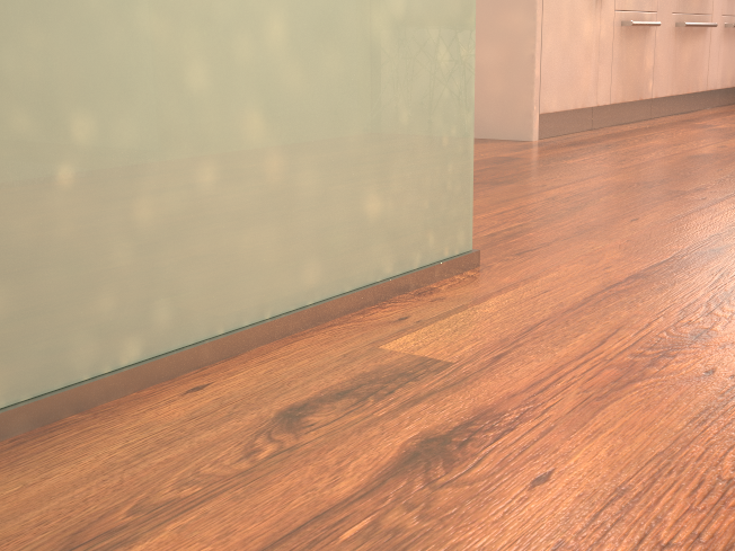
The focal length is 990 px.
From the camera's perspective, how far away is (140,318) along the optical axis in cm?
104

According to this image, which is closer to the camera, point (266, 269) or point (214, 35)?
point (214, 35)

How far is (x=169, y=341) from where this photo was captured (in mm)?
1079

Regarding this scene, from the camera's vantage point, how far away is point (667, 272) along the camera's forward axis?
1542mm

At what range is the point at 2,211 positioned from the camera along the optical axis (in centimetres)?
90

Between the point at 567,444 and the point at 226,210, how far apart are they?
1.55 ft

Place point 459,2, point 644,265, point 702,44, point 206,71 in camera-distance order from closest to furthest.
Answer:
1. point 206,71
2. point 459,2
3. point 644,265
4. point 702,44

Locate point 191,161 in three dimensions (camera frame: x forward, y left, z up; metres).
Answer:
(1.07, 0.19, 0.12)

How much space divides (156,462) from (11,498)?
0.12 m

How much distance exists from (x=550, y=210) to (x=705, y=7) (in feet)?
10.6

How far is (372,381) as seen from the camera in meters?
1.06

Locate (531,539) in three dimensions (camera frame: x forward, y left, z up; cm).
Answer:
(71, -12, -19)

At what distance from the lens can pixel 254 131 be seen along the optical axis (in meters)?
1.15

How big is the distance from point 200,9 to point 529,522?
25.1 inches

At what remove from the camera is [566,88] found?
374 cm

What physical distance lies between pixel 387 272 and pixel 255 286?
10.8 inches

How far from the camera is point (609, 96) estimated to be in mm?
4074

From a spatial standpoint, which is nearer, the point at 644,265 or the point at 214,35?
the point at 214,35

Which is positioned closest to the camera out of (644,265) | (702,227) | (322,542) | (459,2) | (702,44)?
(322,542)

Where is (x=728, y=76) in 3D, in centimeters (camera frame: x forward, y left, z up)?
(531, -192, 106)

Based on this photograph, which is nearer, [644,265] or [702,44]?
[644,265]

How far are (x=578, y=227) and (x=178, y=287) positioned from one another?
105cm

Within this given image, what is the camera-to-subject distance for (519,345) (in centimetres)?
118
